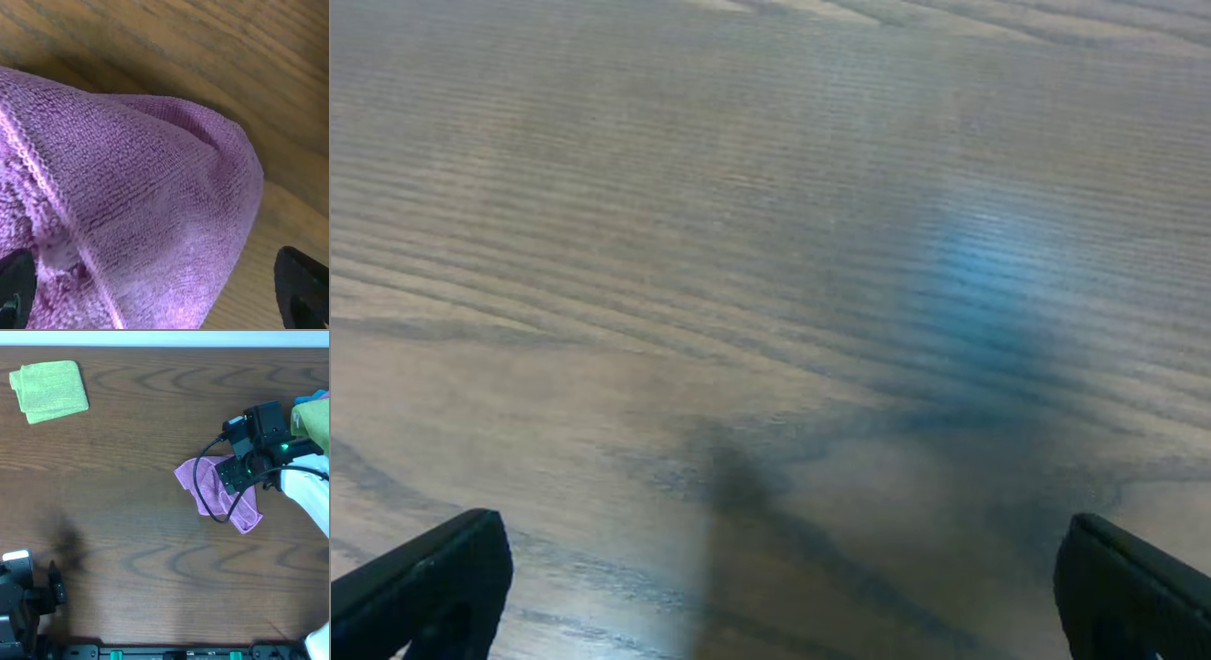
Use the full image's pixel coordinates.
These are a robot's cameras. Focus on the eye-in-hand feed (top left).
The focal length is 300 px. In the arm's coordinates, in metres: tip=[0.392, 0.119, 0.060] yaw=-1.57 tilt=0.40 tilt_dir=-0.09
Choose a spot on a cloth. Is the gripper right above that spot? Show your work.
Cloth: pixel (125, 183)
Where the gripper would land: (148, 264)
Gap right in the image: about -0.008 m
Gap up in the image: about 0.028 m
Image right, in the arm's axes = (cos(yaw), sin(yaw)) = (cos(-1.57), sin(-1.57)) = (0.001, -1.000)
Image up, in the arm's axes = (-sin(yaw), cos(yaw)) = (1.000, 0.001)
Move = gap right * image right + gap up * image up = -0.008 * (0.001, -1.000) + 0.028 * (1.000, 0.001) = (0.028, 0.008) m
Target = tip + move = (0.392, 0.119) + (0.028, 0.008) = (0.420, 0.127) m
Length of the move = sqrt(0.028^2 + 0.008^2) = 0.029 m
Lined up (within 0.02 m)? 0.029 >= 0.02, so no
